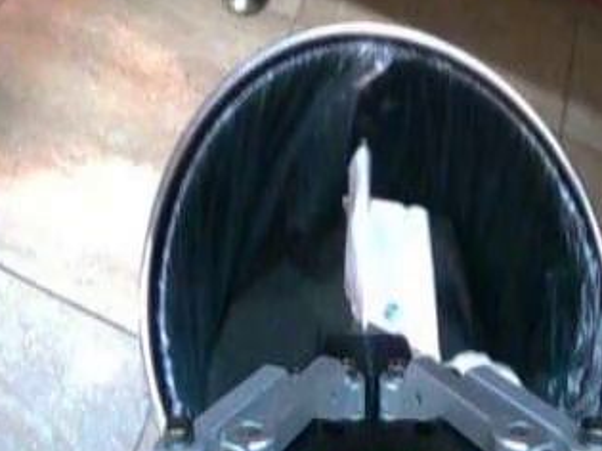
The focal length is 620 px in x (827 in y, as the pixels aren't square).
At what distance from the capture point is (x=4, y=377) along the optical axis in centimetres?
54.1

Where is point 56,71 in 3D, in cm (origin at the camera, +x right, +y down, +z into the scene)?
(-24.9, -11.9, 63.7)

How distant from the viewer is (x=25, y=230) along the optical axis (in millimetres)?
583

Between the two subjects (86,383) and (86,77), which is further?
(86,77)

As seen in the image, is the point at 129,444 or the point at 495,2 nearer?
the point at 129,444

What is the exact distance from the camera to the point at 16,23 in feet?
2.143

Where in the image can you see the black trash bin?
(253, 192)

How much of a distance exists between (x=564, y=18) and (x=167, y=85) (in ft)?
1.460

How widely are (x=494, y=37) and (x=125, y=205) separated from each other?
0.412m

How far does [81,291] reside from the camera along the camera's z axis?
0.567m

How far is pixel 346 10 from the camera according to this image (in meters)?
0.685

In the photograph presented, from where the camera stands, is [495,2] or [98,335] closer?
[98,335]

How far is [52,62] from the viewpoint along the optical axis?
0.640m

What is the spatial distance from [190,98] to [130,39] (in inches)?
3.39

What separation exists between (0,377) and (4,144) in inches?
6.75

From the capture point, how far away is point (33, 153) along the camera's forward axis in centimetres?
60.7

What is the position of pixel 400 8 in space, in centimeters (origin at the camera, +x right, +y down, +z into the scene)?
(11.1, -18.3, 68.1)

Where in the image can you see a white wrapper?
(390, 262)

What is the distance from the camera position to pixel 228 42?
657mm
